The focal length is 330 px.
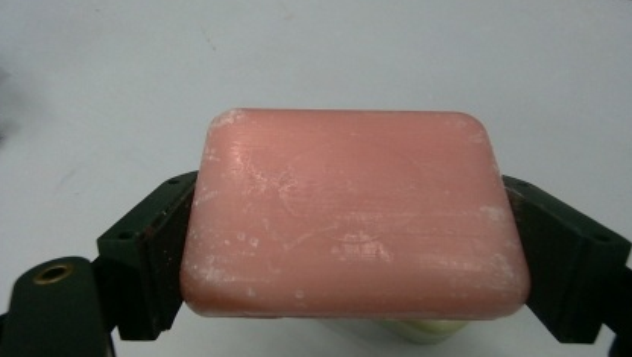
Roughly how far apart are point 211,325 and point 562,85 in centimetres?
26.5

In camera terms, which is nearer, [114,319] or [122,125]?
[114,319]

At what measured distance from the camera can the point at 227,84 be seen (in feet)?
0.850

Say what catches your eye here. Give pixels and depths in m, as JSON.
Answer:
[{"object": "dish", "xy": [407, 328], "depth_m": 0.144}, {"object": "pink soap bar", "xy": [351, 216], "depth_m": 0.071}]

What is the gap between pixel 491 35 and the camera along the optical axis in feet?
0.824

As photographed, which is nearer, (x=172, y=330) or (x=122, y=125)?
(x=172, y=330)

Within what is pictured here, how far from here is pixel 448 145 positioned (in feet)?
0.263

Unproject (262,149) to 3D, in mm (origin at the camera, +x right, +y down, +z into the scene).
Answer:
(-13, -7, 79)

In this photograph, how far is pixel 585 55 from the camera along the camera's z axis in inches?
9.09

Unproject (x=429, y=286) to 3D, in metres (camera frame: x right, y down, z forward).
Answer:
(0.022, 0.021, 0.065)

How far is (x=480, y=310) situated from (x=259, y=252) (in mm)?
46

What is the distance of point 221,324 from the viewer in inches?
6.73

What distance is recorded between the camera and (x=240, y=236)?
2.72 inches

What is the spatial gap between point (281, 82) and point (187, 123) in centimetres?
7.7

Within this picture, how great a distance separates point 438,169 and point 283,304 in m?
0.046

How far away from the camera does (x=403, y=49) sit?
255 mm

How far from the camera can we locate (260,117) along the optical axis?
0.084m

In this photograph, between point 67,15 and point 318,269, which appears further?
point 67,15
